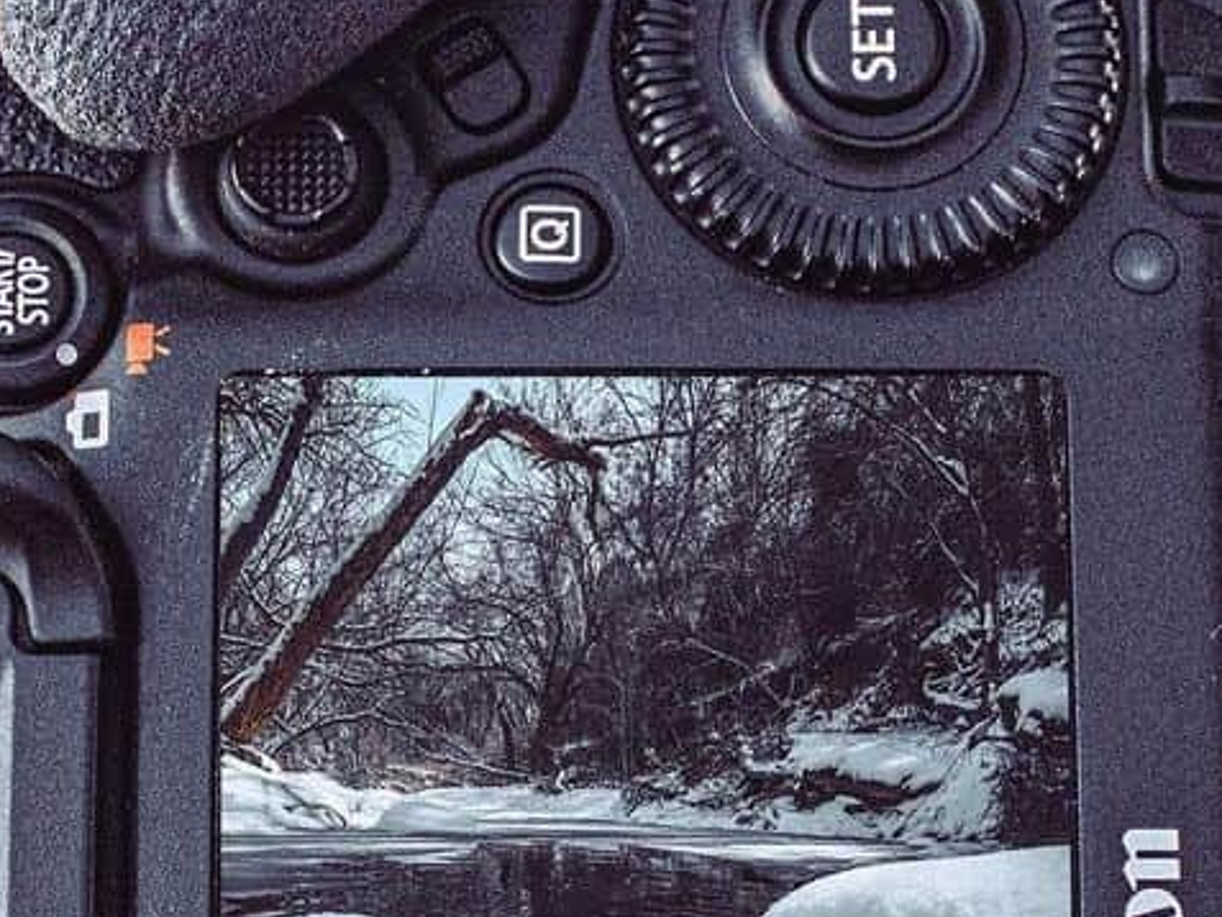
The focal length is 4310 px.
Query: Say the depth of the black dslr camera at pixel x=508, y=879.
A) 44.1 centimeters
B) 161.8 centimeters
C) 84.5 centimeters
D) 23.0 centimeters
Result: D
Query: Could you estimate how far the control dial at pixel x=867, y=55 is from the camera?
A) 8.5 centimeters
B) 17.0 centimeters
C) 12.1 centimeters
D) 24.1 centimeters
Result: D
Query: Report the point-to-point distance between the control dial at pixel x=867, y=55 and the black dslr camera at pixel x=508, y=879.
A) 5.1 centimeters
B) 2.8 centimeters
Result: A
